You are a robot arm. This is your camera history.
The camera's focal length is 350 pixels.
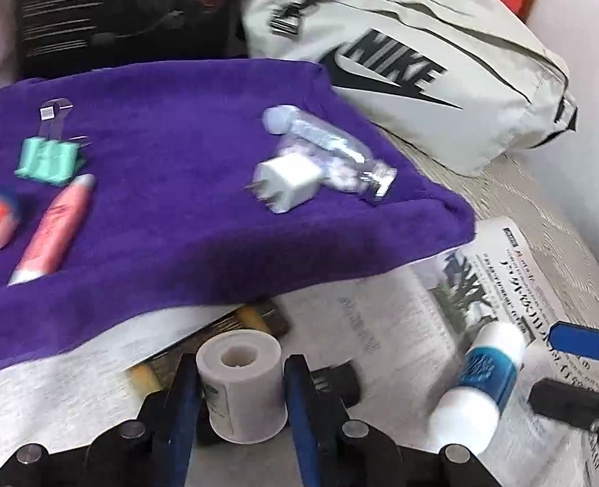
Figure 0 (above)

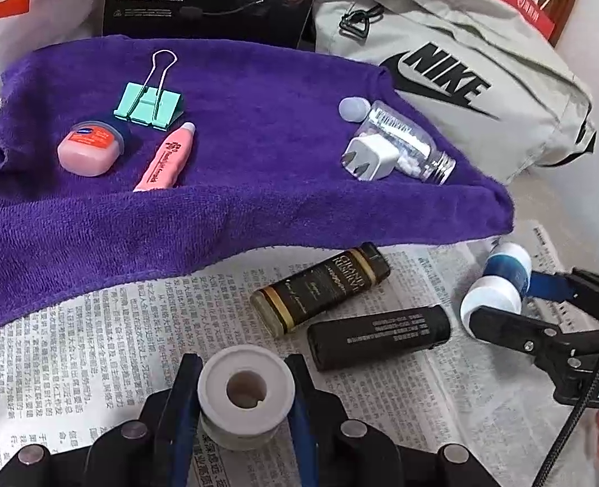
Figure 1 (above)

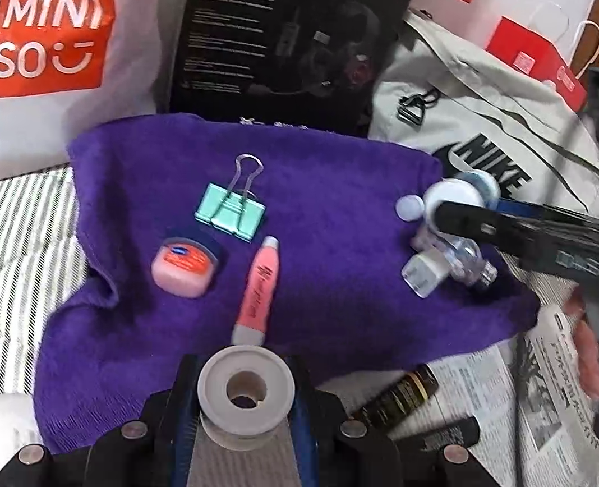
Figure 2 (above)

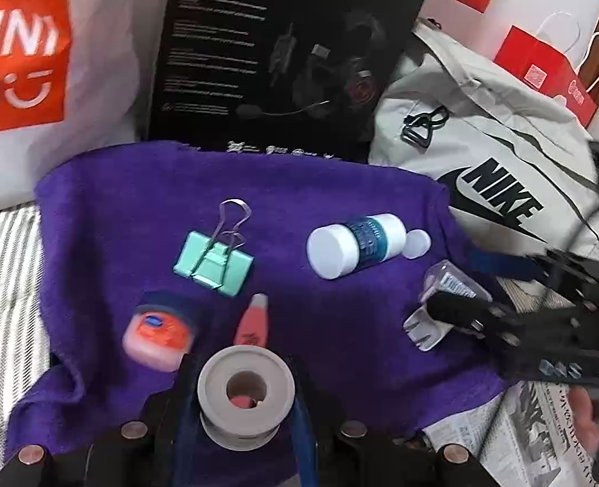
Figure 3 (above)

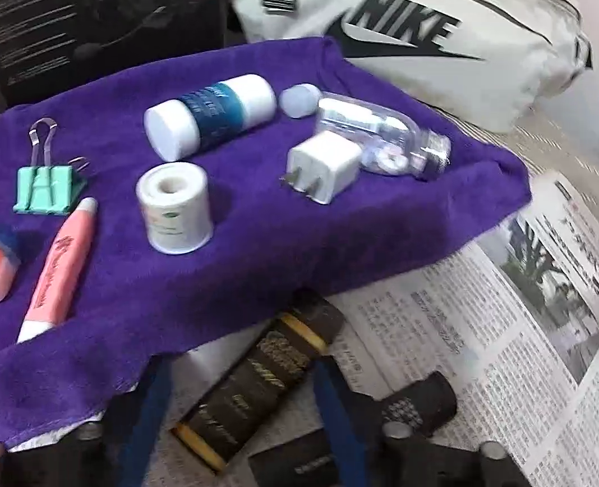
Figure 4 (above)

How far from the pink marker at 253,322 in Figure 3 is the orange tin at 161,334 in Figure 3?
~5.2 cm
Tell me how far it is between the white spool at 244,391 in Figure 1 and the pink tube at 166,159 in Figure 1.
~12.6 cm
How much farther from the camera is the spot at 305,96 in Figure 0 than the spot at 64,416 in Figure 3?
20.5 cm
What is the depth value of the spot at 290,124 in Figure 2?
~34.9 cm
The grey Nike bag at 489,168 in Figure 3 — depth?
~31.7 cm
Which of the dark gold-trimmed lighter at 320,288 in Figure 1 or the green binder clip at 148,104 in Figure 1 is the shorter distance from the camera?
The dark gold-trimmed lighter
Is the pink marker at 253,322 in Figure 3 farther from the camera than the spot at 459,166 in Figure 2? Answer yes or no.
No
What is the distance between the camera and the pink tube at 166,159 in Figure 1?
~16.9 cm
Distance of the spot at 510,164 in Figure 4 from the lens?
~17.9 cm
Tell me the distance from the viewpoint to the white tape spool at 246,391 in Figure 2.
~10.1 cm
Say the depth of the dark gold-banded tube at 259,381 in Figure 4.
~11.0 cm
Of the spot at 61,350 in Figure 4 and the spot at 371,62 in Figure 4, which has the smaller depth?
The spot at 61,350 in Figure 4
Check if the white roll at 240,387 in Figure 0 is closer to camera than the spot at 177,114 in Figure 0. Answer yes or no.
Yes
